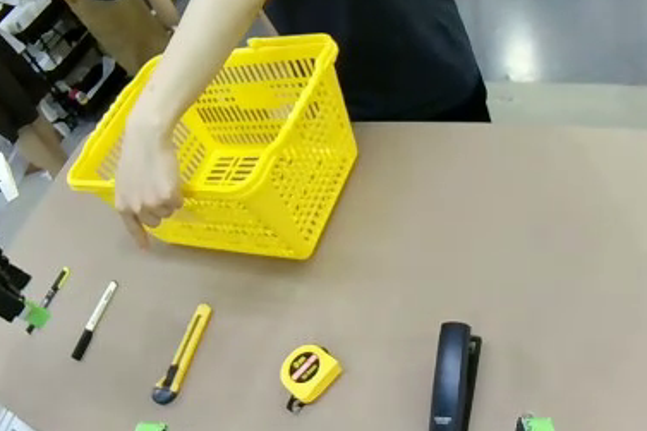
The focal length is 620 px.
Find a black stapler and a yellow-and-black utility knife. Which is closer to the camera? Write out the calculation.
Black stapler: at (453, 382), depth ≈ 57.5 cm
Yellow-and-black utility knife: at (182, 354), depth ≈ 78.1 cm
Compare the depths: 57.5 < 78.1
Closer: black stapler
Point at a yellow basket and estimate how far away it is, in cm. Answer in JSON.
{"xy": [235, 148], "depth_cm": 99.3}
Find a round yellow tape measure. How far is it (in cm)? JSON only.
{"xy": [309, 370], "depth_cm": 67.7}
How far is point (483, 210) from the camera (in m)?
0.734
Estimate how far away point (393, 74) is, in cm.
97.4
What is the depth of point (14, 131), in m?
2.283
